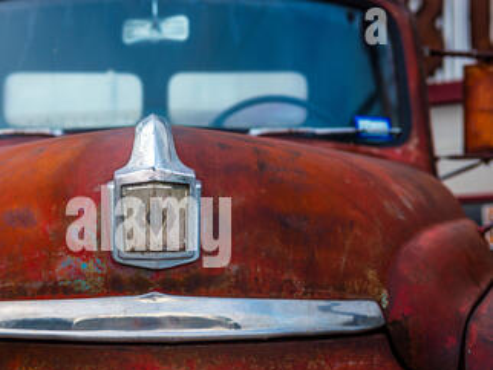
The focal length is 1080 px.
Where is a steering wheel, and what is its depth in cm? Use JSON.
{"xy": [268, 101], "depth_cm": 299.5}
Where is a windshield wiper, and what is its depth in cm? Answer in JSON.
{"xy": [322, 132], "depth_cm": 281.0}
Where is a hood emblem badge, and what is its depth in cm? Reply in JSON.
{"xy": [155, 202], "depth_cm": 206.8}
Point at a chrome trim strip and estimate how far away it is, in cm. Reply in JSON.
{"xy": [155, 320], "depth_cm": 206.3}
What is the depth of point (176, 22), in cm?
301.4
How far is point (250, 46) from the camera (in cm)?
301.1
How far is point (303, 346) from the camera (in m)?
2.110
